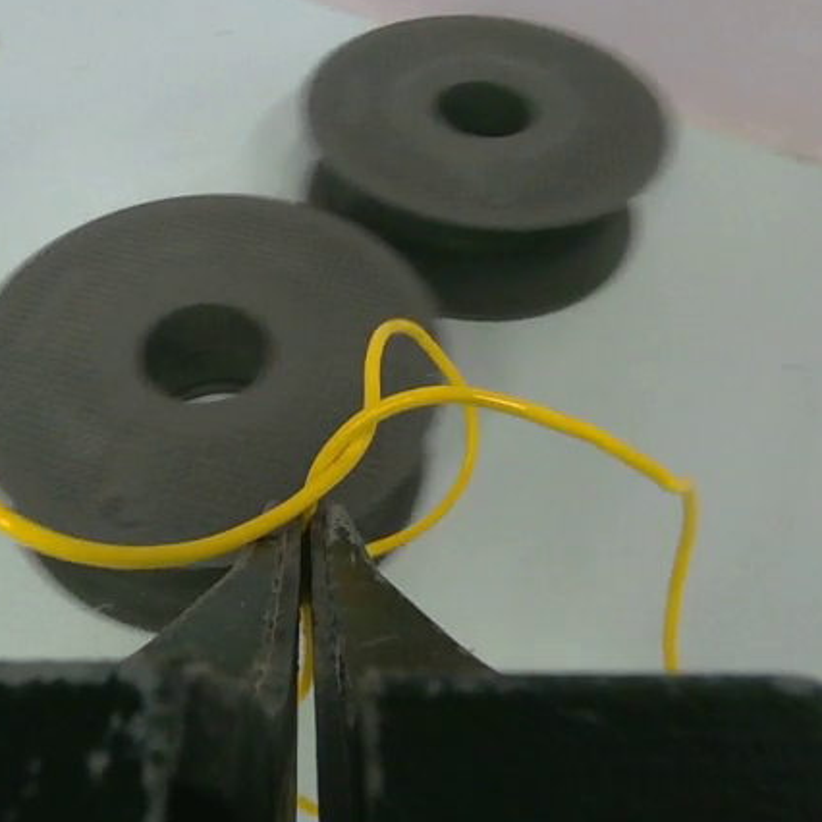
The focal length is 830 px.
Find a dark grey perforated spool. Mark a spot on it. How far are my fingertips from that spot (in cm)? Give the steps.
Where the fingertips would meet: pixel (307, 521), depth ≈ 14.9 cm
Dark grey perforated spool: pixel (487, 128), depth ≈ 47.1 cm
Ahead = object depth − fingertip depth = 47.1 − 14.9 = 32.2 cm
Right of the fingertips ≈ 10.1 cm
Down from the fingertips ≈ -18.7 cm
Distance = √(ahead² + right² + down²) = √(32.2² + 10.1² + (-18.7)²) = 38.6 cm
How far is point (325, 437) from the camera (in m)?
0.316
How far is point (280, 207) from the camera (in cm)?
39.5
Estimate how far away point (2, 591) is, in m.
0.349
